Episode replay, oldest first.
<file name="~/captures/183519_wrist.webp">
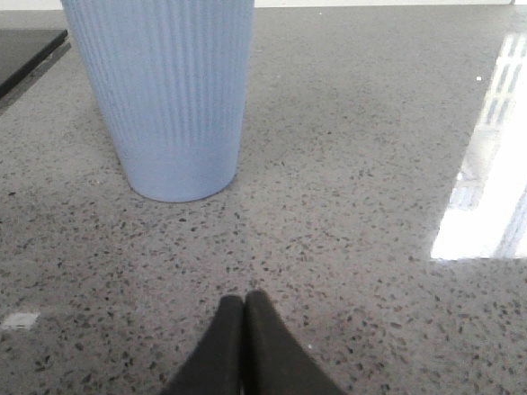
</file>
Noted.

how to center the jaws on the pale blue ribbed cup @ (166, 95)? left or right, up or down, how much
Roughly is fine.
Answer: Left 0.03 m, up 0.05 m
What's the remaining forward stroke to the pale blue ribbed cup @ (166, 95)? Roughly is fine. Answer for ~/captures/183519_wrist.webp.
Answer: 0.07 m
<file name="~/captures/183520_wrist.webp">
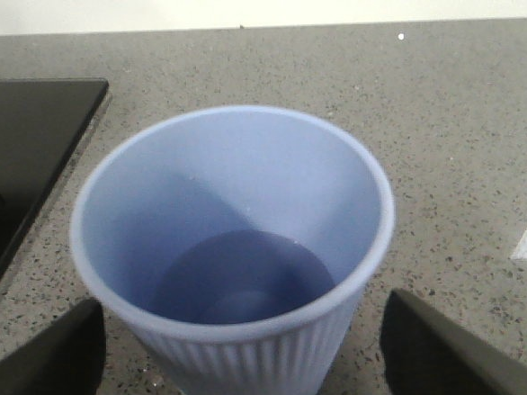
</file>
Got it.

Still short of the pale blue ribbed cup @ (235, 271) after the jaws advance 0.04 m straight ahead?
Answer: Yes
